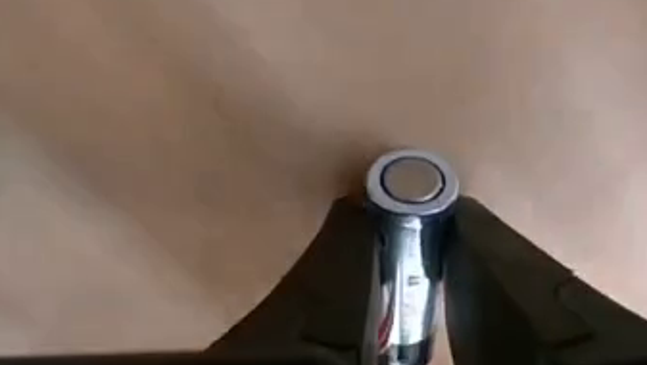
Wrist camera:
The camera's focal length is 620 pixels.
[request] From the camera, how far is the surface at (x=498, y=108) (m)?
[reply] approx. 0.10m
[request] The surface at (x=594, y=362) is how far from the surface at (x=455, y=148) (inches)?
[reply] approx. 2in
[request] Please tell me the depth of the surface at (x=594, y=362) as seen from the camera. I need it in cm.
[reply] approx. 6cm
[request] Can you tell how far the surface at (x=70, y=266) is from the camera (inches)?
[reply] approx. 5in
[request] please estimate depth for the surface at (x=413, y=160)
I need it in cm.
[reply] approx. 10cm
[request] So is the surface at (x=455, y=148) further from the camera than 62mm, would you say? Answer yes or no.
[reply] yes
